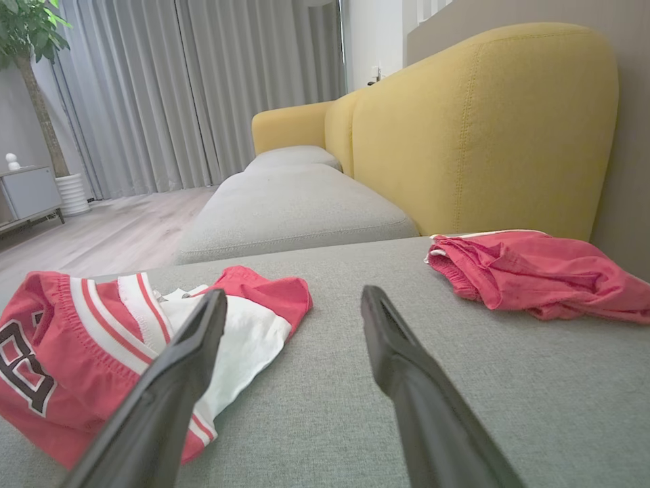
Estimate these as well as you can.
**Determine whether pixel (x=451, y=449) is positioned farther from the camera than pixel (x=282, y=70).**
no

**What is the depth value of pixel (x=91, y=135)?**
About 3480 millimeters.

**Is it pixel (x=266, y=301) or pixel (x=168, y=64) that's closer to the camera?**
The closer one is pixel (x=266, y=301).

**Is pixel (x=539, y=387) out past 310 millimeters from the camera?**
no

